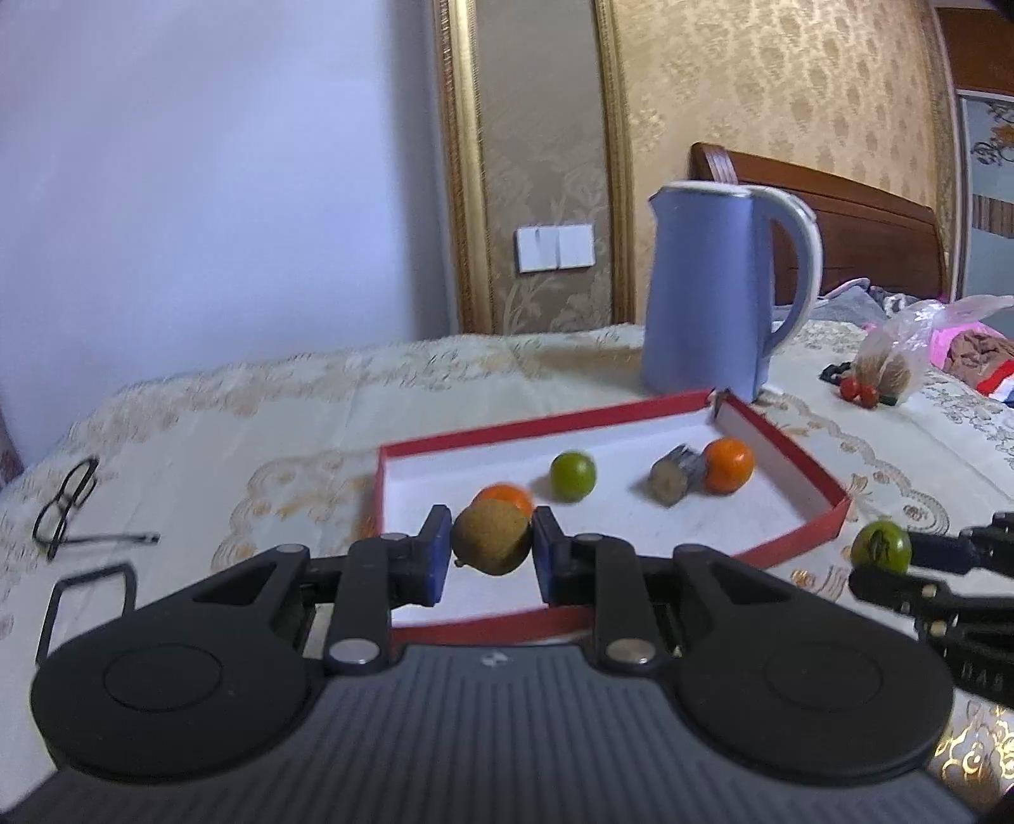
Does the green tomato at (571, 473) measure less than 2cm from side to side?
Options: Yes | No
No
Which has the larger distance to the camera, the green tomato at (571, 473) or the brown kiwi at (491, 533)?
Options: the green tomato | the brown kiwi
the green tomato
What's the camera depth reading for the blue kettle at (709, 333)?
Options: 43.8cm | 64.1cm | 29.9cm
43.8cm
